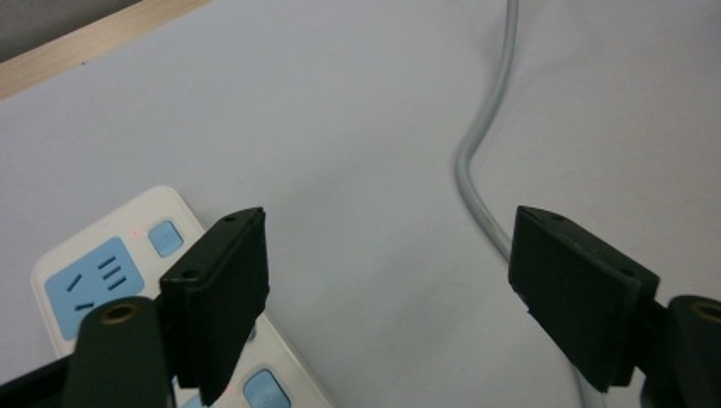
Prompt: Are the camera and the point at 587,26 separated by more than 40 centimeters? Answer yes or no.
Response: no

